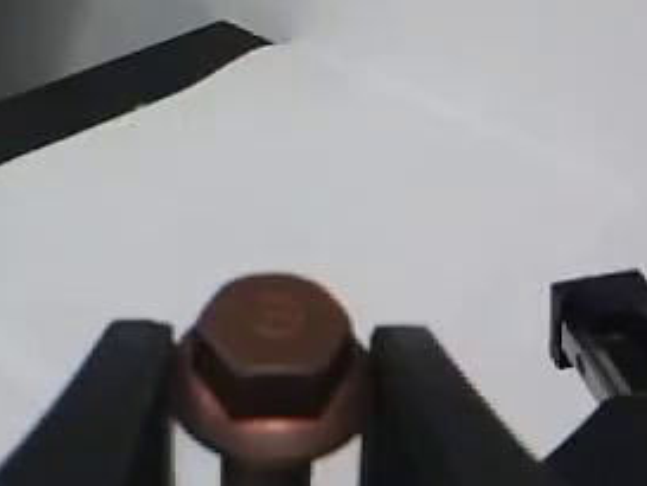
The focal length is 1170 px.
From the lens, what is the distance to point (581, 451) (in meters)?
0.190

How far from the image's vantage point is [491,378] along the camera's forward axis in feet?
1.845

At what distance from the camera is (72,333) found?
0.539 metres

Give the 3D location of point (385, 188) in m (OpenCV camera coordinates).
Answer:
(0.036, -0.032, 0.692)

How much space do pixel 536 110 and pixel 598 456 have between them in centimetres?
59.4

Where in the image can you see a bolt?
(268, 344)

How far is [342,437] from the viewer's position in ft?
0.375

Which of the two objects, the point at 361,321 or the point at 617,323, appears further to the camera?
the point at 361,321

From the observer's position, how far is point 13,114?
694 millimetres

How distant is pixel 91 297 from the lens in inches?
22.11

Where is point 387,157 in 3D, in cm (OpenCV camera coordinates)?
(3.9, -5.3, 72.2)

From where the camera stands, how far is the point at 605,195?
72.4 centimetres

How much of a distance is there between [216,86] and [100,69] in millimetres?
78

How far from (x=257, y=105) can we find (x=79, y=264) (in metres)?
0.212

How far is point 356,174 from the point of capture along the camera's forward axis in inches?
27.53

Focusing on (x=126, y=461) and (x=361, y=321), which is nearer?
(x=126, y=461)

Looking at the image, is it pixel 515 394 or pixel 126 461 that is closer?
pixel 126 461

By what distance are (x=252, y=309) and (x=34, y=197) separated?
525 millimetres
